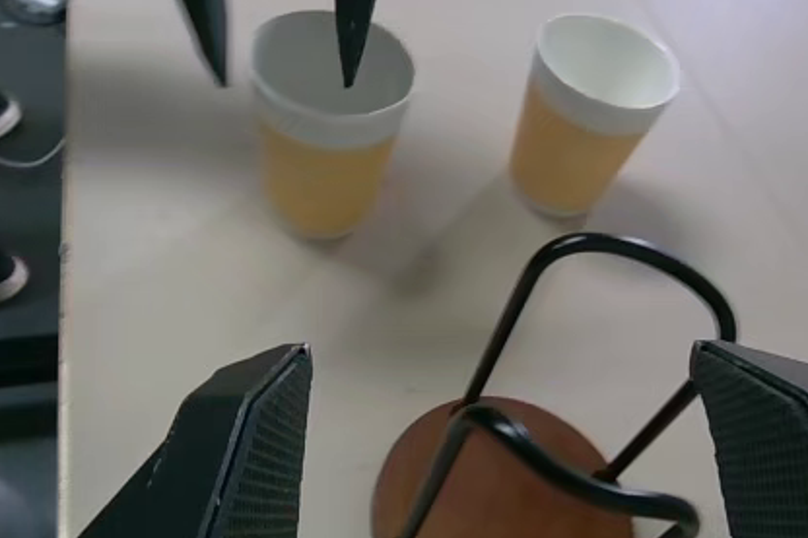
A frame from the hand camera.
Operator: How wide is the cup at (329, 133), for grasping purposes? Tell me briefly.
Robot: The true width of the cup at (329, 133) is 2 in.
Operator: So how far away from us is the cup at (329, 133) in this picture? Tell me briefly.
Robot: Measured from the camera, the cup at (329, 133) is 12 in away.
Operator: How much length does the cup at (329, 133) have? Tell me briefly.
Robot: The physical length of the cup at (329, 133) comes to roughly 4 in.
